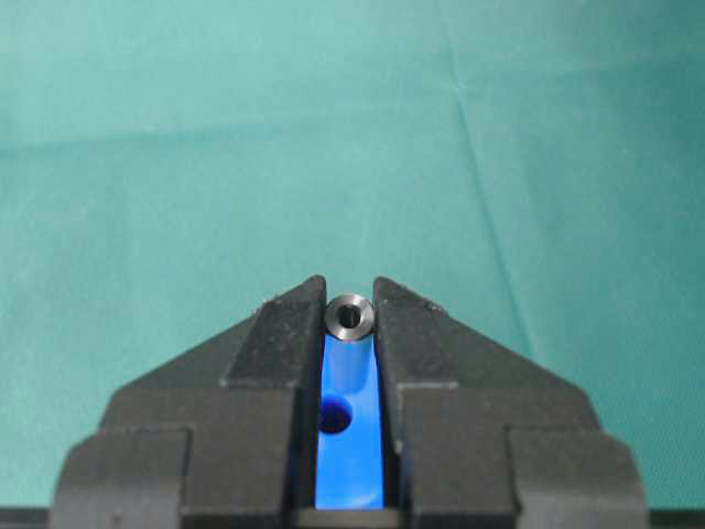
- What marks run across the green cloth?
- Fold creases
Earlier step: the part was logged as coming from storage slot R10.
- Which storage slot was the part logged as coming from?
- It was logged as coming from storage slot R10.
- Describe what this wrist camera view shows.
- Two dark gripper fingers reach in from the bottom of the view, with a metallic cylindrical piece with a hole in its end between their tips. Below it is a bright blue part with a dark round hole, and a green cloth covers the surface behind.
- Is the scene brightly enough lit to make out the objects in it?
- Yes, the scene is evenly and clearly lit.
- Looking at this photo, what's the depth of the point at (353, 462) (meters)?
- about 0.222 meters
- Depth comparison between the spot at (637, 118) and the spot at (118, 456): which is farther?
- the spot at (637, 118)
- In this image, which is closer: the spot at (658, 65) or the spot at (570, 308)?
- the spot at (570, 308)
